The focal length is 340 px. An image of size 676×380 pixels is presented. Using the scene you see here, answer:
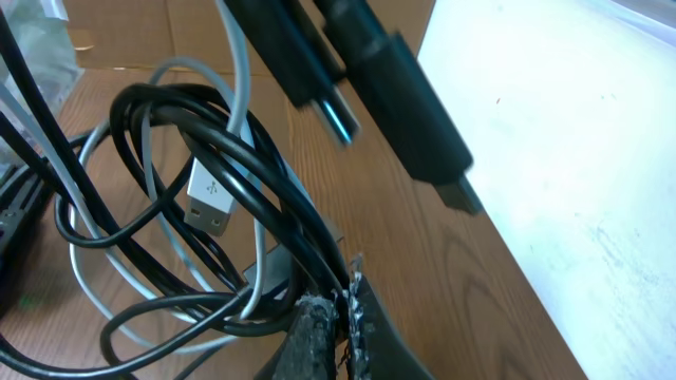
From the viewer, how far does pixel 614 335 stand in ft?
1.372

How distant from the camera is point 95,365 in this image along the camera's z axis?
0.380 m

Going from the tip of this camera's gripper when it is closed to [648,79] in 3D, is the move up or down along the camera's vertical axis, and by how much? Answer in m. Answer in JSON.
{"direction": "up", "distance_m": 0.156}

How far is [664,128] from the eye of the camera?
14.32 inches

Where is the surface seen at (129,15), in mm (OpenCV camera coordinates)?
(-453, -381, 748)

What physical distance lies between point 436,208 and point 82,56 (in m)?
0.867

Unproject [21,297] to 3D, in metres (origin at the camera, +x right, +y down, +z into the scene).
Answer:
(-0.388, 0.135, 0.422)

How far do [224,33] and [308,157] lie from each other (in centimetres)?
38.5

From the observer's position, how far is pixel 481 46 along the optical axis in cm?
65.4

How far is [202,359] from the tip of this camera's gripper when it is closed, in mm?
380

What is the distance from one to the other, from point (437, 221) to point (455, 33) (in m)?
0.419

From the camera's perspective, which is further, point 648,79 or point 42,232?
point 42,232

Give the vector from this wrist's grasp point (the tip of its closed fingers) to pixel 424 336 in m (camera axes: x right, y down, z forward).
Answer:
(0.121, 0.165, 0.366)

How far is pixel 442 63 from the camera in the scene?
79.5cm

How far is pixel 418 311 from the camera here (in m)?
0.485

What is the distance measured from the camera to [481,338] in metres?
0.471

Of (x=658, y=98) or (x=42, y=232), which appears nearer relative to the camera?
(x=658, y=98)

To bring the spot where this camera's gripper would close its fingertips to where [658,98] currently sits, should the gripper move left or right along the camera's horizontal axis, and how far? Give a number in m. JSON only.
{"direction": "right", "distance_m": 0.352}

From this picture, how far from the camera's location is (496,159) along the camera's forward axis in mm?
620

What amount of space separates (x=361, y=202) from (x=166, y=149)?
1.236 ft

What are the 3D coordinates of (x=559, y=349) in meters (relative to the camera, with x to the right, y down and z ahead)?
(0.314, 0.227, 0.475)

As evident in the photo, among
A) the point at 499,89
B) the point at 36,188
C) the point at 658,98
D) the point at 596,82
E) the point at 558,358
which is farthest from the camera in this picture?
the point at 499,89

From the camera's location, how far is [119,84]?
0.773 metres

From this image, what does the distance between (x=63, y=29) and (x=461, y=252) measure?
963mm

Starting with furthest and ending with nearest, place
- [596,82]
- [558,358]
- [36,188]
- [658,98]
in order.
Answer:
[36,188] > [558,358] > [596,82] > [658,98]

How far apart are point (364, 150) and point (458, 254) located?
28.5 centimetres
